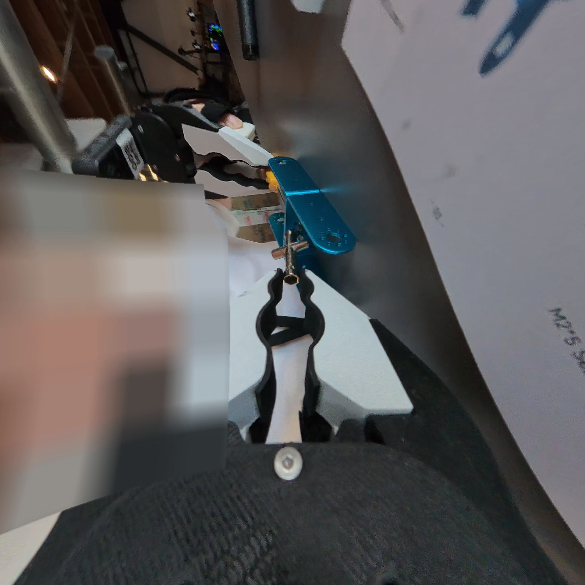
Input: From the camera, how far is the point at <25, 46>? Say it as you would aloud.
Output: Two thousand one hundred eight millimetres.
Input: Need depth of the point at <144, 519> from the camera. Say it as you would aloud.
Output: Forty-three millimetres.
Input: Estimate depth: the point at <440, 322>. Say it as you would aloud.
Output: Ninety-two millimetres.
